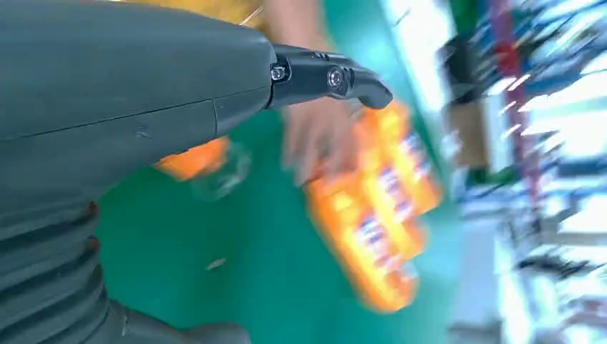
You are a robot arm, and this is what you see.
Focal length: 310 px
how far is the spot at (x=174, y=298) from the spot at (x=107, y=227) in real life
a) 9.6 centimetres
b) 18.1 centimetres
a) 9.6 centimetres
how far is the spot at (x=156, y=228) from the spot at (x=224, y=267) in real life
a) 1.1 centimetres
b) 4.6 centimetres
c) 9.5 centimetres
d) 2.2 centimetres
c) 9.5 centimetres
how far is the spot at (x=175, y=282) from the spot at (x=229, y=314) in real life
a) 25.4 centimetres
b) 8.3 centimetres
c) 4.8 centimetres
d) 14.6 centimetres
b) 8.3 centimetres
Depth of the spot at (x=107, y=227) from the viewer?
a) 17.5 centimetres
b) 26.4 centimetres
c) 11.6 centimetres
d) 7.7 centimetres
b) 26.4 centimetres
